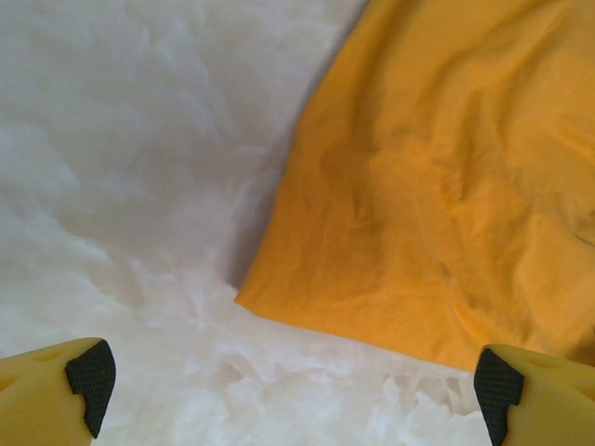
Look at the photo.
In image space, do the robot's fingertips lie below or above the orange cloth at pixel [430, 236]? below
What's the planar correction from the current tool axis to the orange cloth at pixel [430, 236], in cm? 7.8 centimetres right / 2.5 centimetres down
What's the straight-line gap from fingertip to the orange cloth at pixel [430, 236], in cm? approx. 14.2 centimetres
